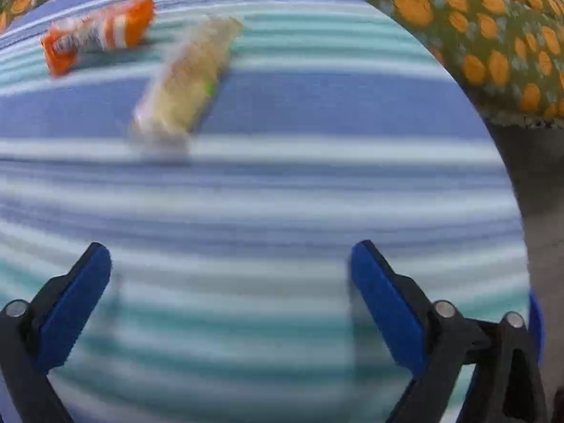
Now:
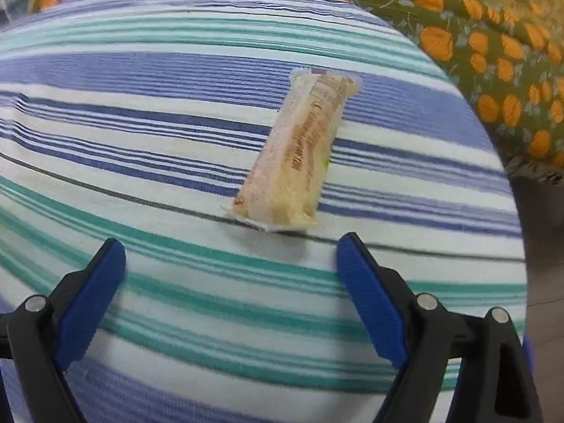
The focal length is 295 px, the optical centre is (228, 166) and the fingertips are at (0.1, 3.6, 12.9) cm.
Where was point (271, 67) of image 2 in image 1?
[237, 74]
